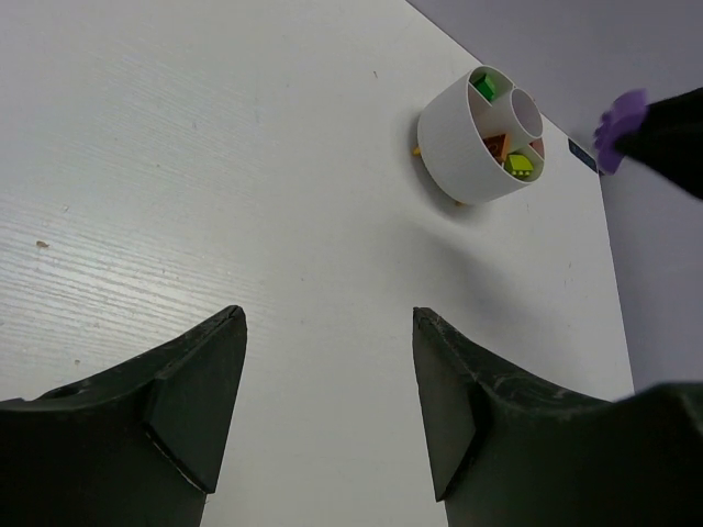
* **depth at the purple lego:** 342 millimetres
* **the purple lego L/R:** right
